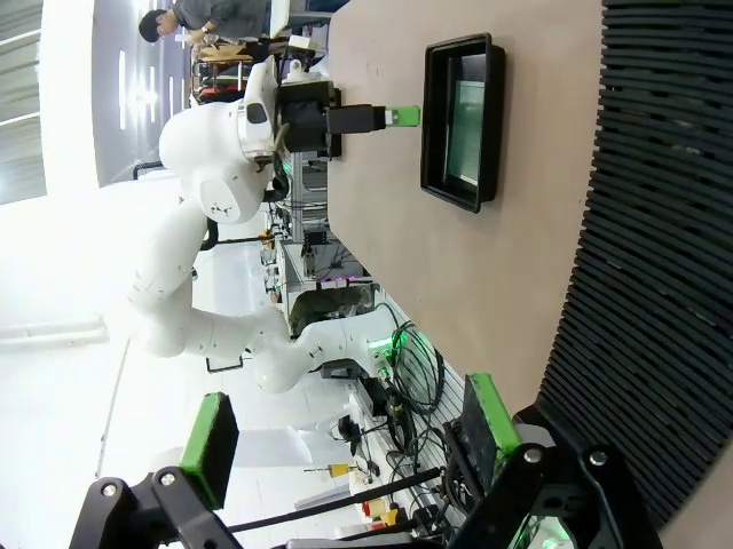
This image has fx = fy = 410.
[request] Estimate depth: point (335,435). Give it in feet. Roughly is fine. Answer in JSON.
[reply] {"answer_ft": 4}
[request] which one is more distant point (262,236) or point (329,389)
Answer in JSON.
[reply] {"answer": "point (329,389)"}
[request] need distance point (335,435) to point (249,500)
Give it in feet. Roughly is fine. Answer in JSON.
[reply] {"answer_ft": 5}
[request] Depth-wise, which is further back, point (699,162) or point (249,500)? Answer in JSON.
[reply] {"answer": "point (249,500)"}
[request] Which is further off, point (323,399) or point (148,98)? Answer in JSON.
[reply] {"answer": "point (148,98)"}
[request] distance from point (262,236) to point (148,98) in feet? Roughly is fine. Answer in JSON.
[reply] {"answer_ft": 12}
